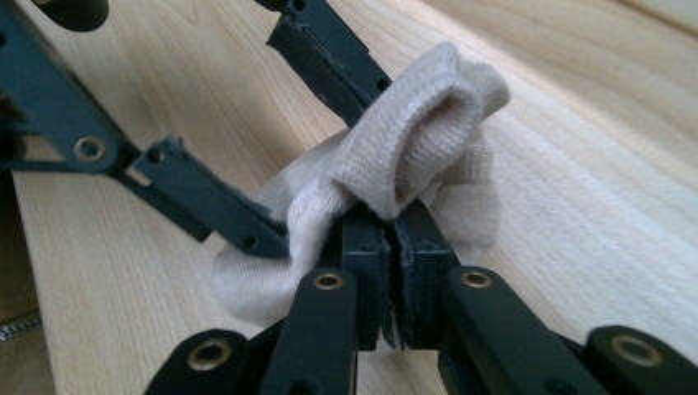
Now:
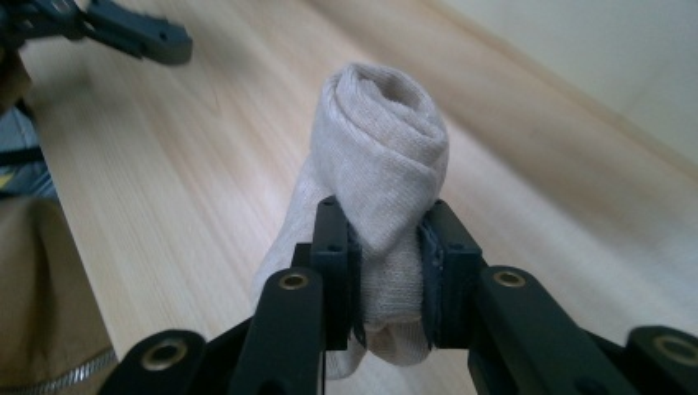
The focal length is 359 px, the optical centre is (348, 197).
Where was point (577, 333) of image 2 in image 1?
on the gripper
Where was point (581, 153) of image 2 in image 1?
[589, 33]
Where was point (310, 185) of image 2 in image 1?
moved
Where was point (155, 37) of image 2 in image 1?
moved
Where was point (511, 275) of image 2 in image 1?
on the gripper
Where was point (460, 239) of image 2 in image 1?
on the gripper
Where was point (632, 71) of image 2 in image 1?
out of view
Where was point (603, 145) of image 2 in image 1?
[613, 24]
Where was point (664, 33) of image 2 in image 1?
out of view
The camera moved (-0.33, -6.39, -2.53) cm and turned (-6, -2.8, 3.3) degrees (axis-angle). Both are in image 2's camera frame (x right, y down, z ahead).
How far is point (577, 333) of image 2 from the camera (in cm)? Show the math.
In image 1: it moves with the camera, so can't triangulate
Depth ≈ 5.3 cm
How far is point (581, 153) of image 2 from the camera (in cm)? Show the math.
In image 1: (589, 33)
Lens distortion: small
With the camera's turn undone = (589, 33) rotated by (6, 2.8, -3.3) degrees = (619, -38)
Disparity in y = -38 - 153 = -191 px
Pixels from centre = -38 - 197 = -235 px
Depth = (focal length * move down - pixels from centre * move ahead) / disparity = (359 * (-6.39) - (-235) * (-2.53)) / (-191) = (-2294.01 - 594.55) / (-191) = -2888.56 / (-191) = 15.1 cm
